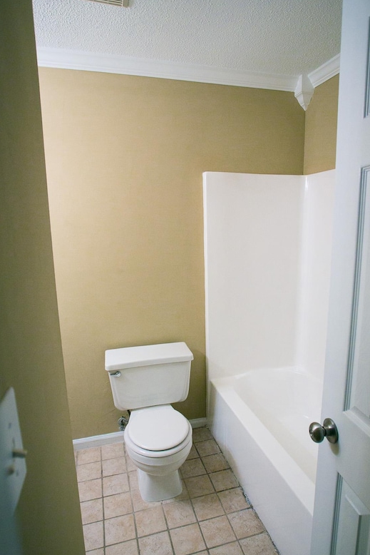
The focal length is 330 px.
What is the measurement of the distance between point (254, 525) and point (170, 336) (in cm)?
121

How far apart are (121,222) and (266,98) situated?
4.37 ft

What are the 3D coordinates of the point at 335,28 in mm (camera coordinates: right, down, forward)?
(767, -1267, 1699)

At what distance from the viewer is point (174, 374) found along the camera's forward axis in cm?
217

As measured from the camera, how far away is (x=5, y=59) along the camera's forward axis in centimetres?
54

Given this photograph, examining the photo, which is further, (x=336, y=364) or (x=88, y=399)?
(x=88, y=399)

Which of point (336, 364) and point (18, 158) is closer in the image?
point (18, 158)

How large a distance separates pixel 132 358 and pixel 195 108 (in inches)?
66.4

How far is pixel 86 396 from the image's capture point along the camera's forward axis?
229 centimetres

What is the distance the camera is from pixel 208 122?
7.35ft

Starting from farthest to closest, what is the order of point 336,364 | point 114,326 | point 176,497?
point 114,326 → point 176,497 → point 336,364

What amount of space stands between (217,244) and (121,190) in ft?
2.39

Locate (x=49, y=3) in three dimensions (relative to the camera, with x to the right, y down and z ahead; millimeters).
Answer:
(-612, -1235, 1548)

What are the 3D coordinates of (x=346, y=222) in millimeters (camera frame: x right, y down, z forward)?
(425, -143, 861)

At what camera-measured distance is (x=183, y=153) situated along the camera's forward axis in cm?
222

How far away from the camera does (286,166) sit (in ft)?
7.96

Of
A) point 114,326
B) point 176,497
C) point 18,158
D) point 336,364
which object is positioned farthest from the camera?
point 114,326

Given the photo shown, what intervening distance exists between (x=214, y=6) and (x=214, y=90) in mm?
671

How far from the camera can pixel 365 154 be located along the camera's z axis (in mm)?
789

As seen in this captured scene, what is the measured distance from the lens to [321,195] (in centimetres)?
225

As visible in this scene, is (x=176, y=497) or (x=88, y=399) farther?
(x=88, y=399)

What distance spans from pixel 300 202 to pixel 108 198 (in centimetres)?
137

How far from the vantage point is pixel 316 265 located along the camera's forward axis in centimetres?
234
